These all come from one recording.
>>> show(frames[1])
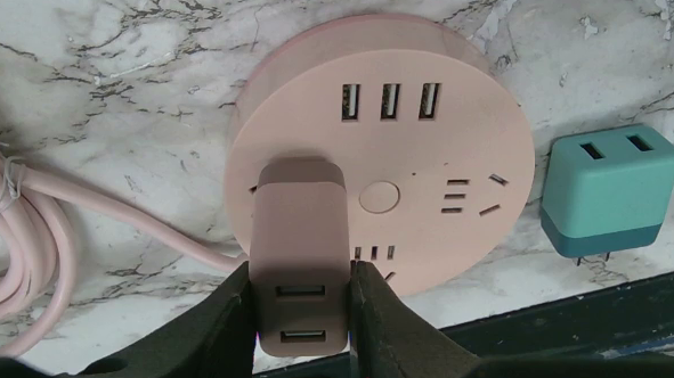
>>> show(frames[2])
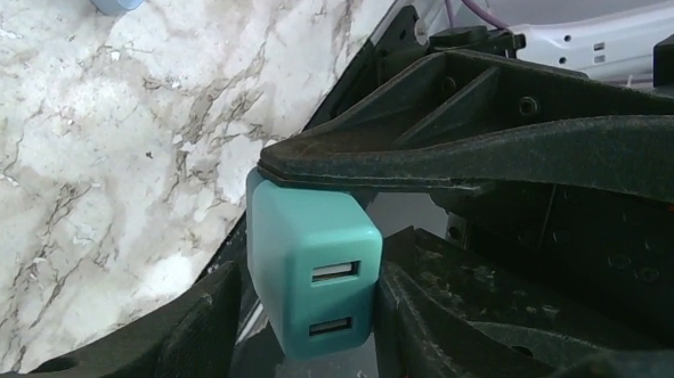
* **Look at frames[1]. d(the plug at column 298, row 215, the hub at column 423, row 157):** 0.05 m
